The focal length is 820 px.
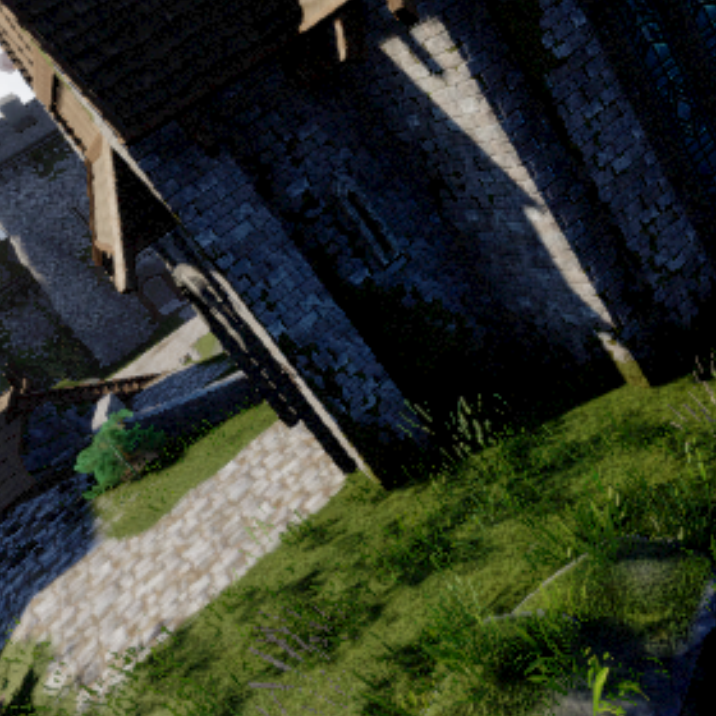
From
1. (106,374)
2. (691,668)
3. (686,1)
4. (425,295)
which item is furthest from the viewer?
(106,374)

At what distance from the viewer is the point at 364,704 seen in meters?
9.06

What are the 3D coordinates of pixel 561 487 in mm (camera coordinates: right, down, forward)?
(2476, 1531, 9728)

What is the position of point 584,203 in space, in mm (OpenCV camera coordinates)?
(2692, -1847, 9285)

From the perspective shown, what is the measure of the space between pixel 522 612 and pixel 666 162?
5.73 metres

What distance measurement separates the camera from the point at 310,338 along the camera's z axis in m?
11.4

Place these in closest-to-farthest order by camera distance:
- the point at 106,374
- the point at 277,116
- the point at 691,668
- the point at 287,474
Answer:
the point at 691,668 → the point at 277,116 → the point at 287,474 → the point at 106,374

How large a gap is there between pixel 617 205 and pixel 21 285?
186ft

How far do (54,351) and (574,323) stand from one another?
55.4 meters

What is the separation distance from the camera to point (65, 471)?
24647 mm

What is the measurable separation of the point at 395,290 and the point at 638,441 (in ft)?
13.8

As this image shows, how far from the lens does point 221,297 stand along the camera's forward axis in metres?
12.1

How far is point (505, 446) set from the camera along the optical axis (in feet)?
35.6

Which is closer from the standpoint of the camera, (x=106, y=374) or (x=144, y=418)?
(x=144, y=418)

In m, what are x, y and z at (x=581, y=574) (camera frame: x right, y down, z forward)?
(2.11, 1.99, 7.57)

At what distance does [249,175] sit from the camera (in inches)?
433

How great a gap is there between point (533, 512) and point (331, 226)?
475 cm

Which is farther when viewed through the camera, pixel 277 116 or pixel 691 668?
pixel 277 116

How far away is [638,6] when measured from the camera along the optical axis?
9286 millimetres

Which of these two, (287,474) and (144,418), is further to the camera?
(144,418)

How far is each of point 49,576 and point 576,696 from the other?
14026 mm

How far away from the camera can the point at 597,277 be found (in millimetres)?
9498

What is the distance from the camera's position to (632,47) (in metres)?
9.35
